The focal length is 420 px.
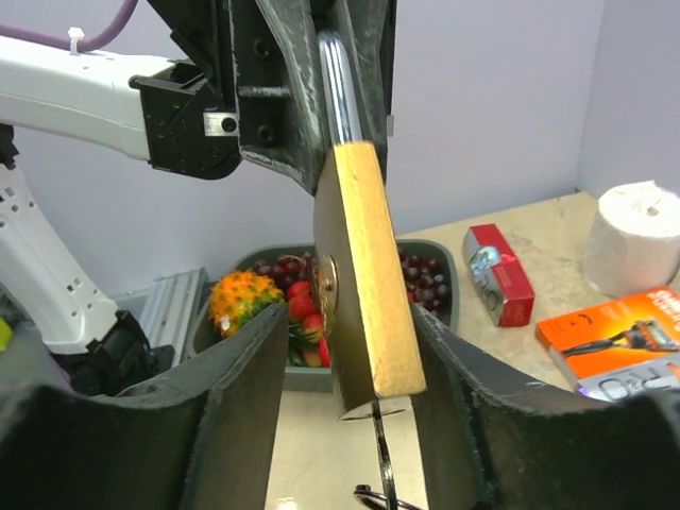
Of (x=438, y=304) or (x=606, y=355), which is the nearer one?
(x=606, y=355)

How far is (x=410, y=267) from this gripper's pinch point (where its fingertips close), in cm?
46.2

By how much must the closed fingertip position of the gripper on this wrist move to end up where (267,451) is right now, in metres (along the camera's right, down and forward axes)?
(-0.021, 0.034, -0.035)

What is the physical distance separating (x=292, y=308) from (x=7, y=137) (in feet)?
1.11

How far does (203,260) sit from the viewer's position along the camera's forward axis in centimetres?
78.0

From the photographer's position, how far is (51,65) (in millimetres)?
259

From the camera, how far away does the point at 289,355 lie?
20.74 inches

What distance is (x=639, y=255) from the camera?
50.1 centimetres

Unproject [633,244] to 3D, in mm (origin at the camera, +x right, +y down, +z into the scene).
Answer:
(343, -20, 497)

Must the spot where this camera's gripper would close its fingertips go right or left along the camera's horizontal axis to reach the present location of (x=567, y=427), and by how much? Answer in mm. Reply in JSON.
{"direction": "right", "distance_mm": 25}

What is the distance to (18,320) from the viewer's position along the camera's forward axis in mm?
716

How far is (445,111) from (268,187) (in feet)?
1.06

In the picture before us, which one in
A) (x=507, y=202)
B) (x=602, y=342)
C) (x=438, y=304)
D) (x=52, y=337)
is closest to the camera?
(x=52, y=337)

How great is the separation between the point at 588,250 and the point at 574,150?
27.5cm

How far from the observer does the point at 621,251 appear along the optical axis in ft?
1.68

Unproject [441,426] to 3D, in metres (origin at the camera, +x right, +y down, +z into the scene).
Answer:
(0.020, 0.035, 0.089)

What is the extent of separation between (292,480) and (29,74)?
41.8cm

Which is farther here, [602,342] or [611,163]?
[611,163]

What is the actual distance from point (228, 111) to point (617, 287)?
557 millimetres

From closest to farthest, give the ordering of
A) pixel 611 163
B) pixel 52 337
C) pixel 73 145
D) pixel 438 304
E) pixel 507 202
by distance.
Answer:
1. pixel 52 337
2. pixel 438 304
3. pixel 73 145
4. pixel 611 163
5. pixel 507 202

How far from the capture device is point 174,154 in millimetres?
267

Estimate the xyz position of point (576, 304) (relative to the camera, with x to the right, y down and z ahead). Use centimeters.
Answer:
(30.8, 5.8, 56.0)

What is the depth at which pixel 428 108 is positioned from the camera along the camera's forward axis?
0.68 m

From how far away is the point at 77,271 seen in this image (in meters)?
0.43

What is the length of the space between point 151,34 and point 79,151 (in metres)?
0.23

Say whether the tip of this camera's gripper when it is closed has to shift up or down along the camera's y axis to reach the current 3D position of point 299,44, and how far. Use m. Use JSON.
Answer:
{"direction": "up", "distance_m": 0.076}

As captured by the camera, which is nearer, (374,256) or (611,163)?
(374,256)
